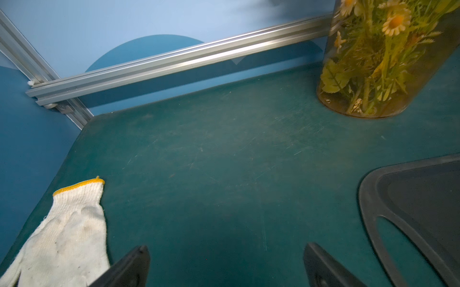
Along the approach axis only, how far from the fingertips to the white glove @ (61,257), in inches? Ignoring sideways offset, the white glove @ (61,257) is ahead of the fingertips along the gripper's pointing direction by 2.0in.
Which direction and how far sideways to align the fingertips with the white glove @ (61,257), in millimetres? The lateral move that lines the hand up with the white glove @ (61,257) is 192mm left.
